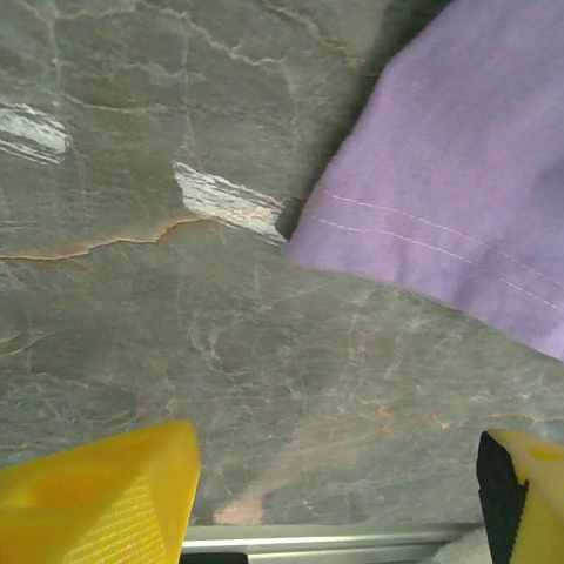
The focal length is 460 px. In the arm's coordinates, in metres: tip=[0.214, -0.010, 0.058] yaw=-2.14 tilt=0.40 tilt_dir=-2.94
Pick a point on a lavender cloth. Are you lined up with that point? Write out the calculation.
Lavender cloth: pixel (518, 179)
Going straight down, the gripper lands at: (285, 288)
Gap right in the image ≈ 0.067 m
Gap up in the image ≈ 0.024 m
Image right, in the arm's axes = (cos(yaw), sin(yaw)) = (cos(-2.14), sin(-2.14)) = (-0.539, -0.842)
Image up, in the arm's axes = (-sin(yaw), cos(yaw)) = (0.842, -0.539)
Move = gap right × image right + gap up × image up = 0.067 × (-0.539, -0.842) + 0.024 × (0.842, -0.539) = (-0.016, -0.069) m
Goal = tip + move = (0.214, -0.010) + (-0.016, -0.069) = (0.198, -0.079) m
Length of the move = √((-0.016)² + (-0.069)²) = 0.071 m
Lined up (within 0.02 m)? 0.071 ≥ 0.02, so no
